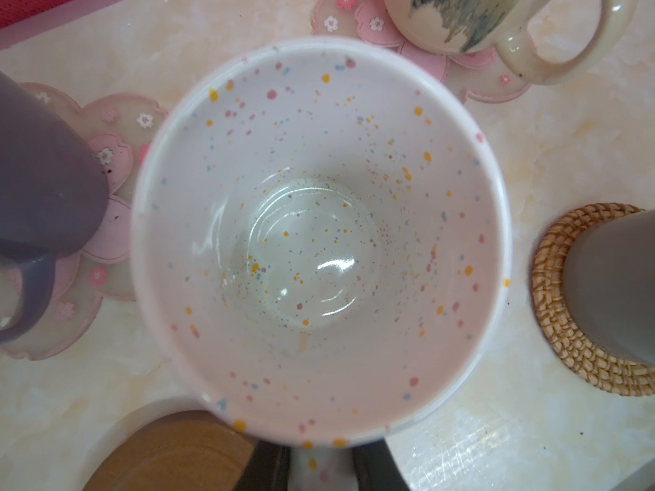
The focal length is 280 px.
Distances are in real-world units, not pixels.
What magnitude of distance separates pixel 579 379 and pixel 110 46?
1.158ft

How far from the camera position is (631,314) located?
141 mm

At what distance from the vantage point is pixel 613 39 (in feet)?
0.393

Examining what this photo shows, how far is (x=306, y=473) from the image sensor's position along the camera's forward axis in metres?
0.061

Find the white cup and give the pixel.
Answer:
(316, 237)

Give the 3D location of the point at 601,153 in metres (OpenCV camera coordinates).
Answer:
(0.183, -0.058, 0.189)

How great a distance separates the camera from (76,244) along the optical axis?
0.480ft

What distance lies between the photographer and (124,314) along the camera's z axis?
0.155m

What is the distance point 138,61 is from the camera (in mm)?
174

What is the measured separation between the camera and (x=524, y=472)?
161mm

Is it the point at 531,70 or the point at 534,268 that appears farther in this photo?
the point at 534,268

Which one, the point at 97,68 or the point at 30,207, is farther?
the point at 97,68

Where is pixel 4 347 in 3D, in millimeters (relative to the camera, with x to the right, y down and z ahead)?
(-180, 53, 148)

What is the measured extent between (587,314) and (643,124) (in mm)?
138

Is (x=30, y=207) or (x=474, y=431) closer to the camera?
(x=30, y=207)

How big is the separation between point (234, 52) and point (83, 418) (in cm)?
22.3

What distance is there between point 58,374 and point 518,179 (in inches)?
11.66

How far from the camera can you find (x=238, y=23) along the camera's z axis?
0.182 m
